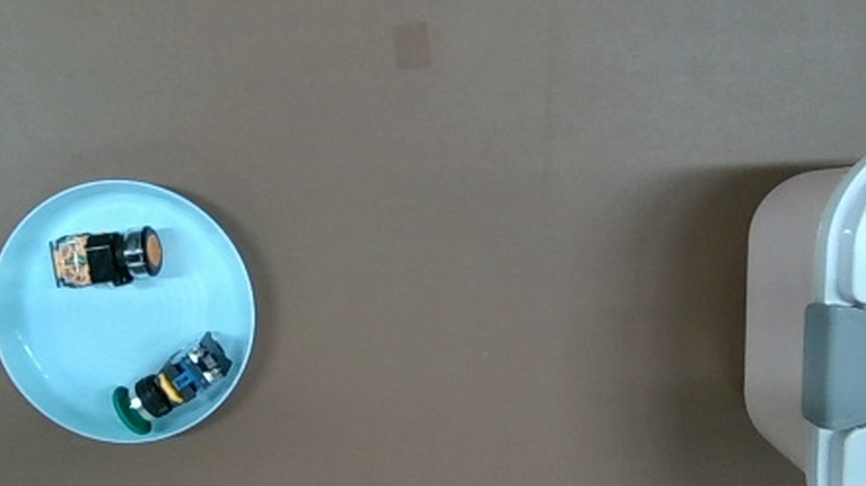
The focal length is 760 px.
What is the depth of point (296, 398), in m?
0.552
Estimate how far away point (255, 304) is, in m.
0.544
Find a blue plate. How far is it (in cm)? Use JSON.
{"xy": [69, 343], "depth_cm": 54.8}
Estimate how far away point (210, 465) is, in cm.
56.0
